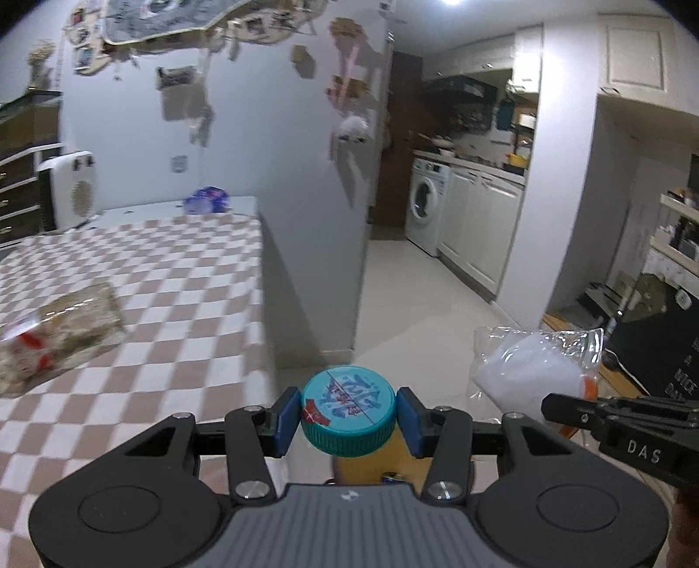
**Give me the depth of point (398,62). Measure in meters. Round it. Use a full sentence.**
Point (398,62) sits 2.56 meters from the camera.

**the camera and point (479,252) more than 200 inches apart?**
No

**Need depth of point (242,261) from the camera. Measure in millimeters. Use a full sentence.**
The camera is separated from point (242,261) by 524 millimeters.

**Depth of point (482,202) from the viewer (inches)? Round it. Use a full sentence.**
Measured from the camera, point (482,202) is 83 inches away.

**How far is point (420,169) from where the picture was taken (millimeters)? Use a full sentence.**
Seen from the camera, point (420,169) lies at a depth of 2839 millimeters.

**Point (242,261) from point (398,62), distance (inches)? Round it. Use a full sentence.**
The segment joining point (242,261) and point (398,62) has a length of 131 inches.

